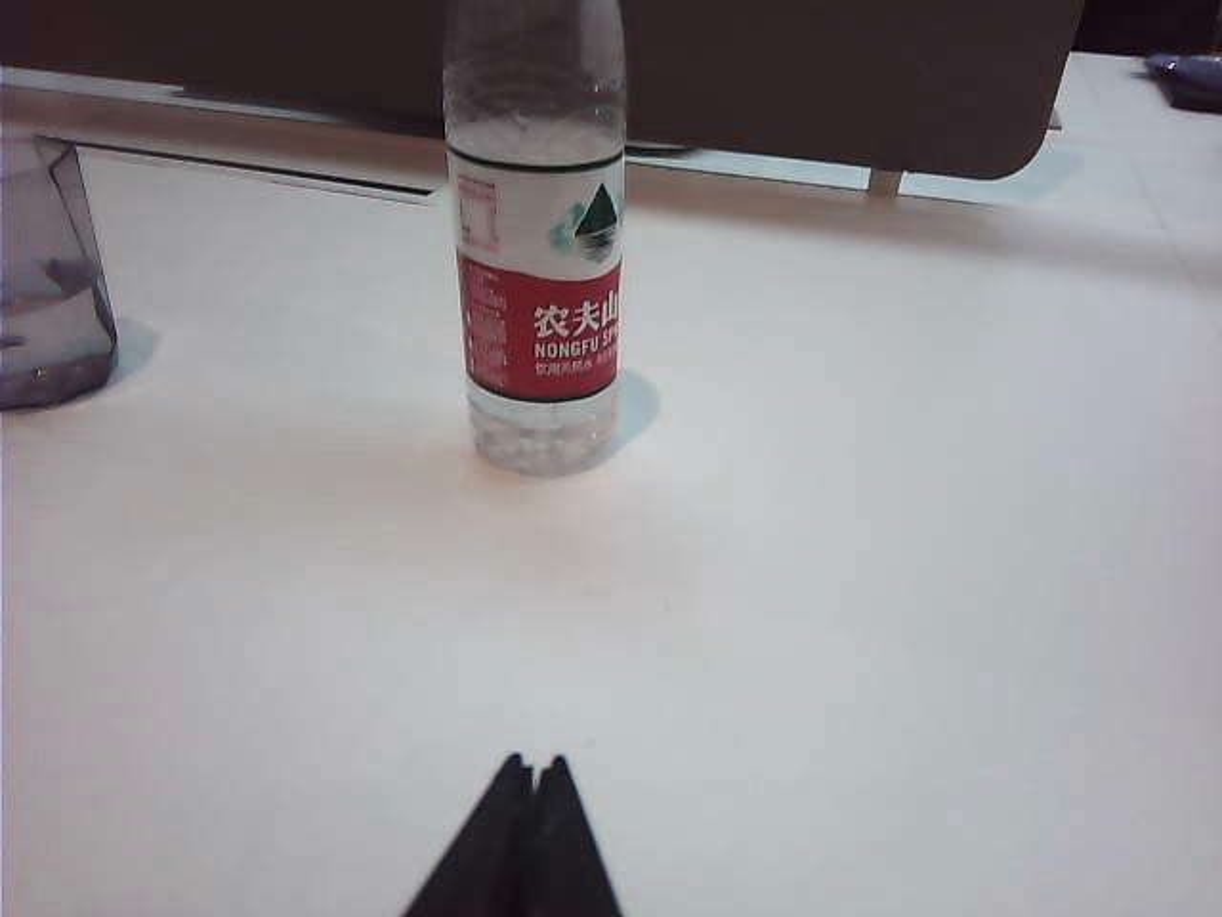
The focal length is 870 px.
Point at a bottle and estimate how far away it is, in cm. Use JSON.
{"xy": [531, 81], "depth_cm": 27.6}
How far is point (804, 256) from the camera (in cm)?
56.4
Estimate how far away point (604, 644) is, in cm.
28.7
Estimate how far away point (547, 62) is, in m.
0.273
